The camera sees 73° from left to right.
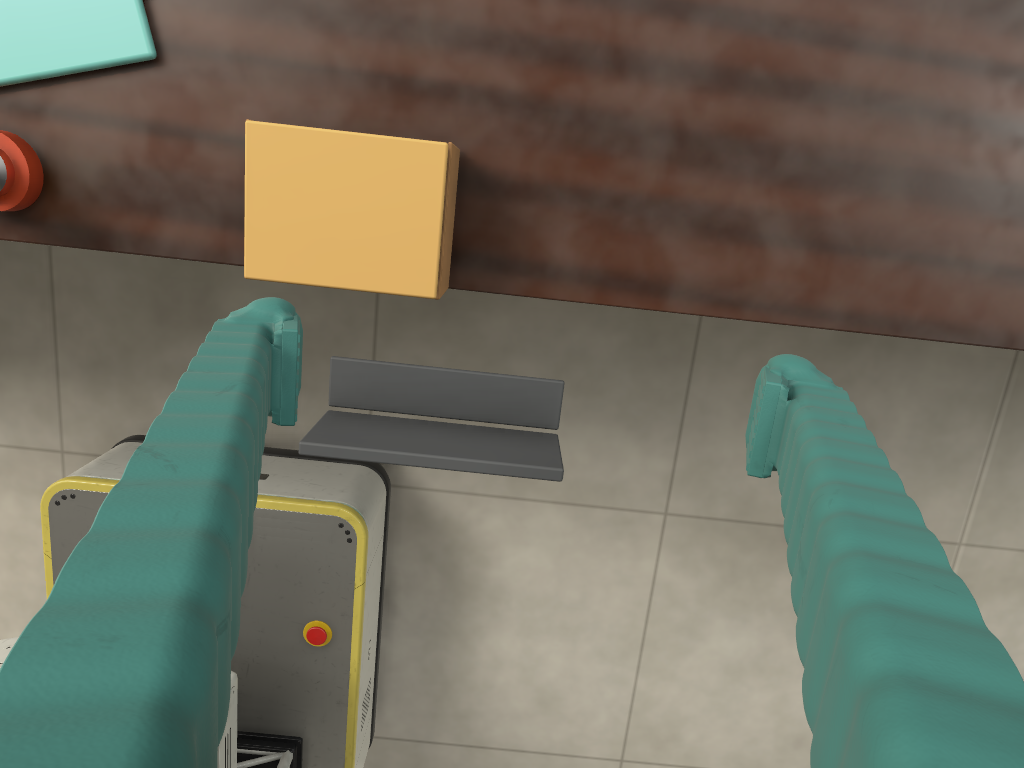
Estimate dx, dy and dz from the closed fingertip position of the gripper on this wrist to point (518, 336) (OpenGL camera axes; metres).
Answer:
(0.006, 0.087, -1.000)

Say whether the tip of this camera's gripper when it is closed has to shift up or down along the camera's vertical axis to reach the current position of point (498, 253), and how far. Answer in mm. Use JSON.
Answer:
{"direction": "up", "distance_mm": 94}

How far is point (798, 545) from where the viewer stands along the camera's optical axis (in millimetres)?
176

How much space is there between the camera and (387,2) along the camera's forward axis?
1.545 ft

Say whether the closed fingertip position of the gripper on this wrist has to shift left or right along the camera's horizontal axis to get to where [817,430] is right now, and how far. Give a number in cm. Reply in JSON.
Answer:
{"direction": "right", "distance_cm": 8.5}

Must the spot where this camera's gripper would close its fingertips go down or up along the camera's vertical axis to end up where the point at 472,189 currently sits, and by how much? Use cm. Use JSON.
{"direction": "up", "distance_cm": 13.8}

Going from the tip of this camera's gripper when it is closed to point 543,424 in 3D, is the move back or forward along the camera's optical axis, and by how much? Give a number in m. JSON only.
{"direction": "forward", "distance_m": 0.238}

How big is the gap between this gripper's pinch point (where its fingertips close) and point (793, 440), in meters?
0.12

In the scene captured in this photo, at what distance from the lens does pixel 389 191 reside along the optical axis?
0.44 metres

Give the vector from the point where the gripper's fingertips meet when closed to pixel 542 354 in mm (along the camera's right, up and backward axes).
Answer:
(51, 53, -1008)

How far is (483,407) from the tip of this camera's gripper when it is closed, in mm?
238

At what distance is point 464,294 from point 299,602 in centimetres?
60.0

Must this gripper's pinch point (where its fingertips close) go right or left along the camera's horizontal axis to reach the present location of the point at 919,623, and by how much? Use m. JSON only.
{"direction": "right", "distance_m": 0.055}

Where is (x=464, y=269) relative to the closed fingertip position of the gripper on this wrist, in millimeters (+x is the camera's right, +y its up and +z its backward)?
(-42, 83, -213)

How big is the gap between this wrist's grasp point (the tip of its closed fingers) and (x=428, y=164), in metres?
0.20

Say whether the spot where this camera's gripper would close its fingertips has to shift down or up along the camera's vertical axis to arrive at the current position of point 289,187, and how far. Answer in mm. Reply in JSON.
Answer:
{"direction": "up", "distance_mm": 122}

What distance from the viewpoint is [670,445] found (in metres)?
1.35

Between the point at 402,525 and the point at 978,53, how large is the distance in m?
1.19

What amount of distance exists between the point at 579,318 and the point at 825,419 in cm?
107.7

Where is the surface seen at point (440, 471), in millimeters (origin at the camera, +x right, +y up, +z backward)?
(-141, -172, -1373)
